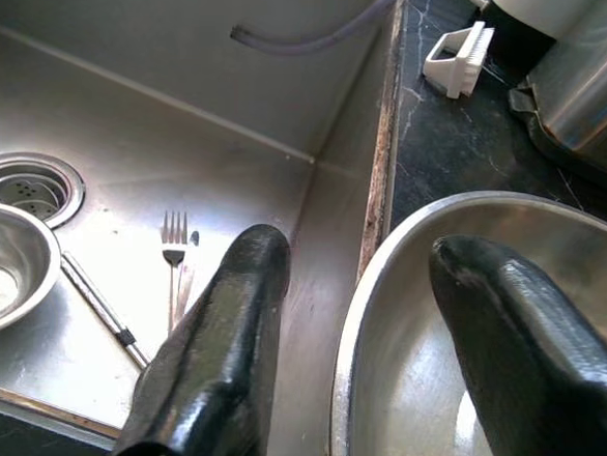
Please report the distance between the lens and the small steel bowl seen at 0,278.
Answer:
Roughly 0.341m.
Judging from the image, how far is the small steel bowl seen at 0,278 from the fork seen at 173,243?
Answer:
Roughly 0.145m.
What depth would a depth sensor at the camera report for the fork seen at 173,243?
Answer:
Roughly 0.405m.
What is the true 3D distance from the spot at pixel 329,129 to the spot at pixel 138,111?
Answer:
Roughly 0.238m.
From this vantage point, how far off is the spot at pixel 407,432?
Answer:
Roughly 0.122m.
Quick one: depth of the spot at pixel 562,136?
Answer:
Roughly 0.253m.
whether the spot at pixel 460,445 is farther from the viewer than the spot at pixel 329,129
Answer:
No.
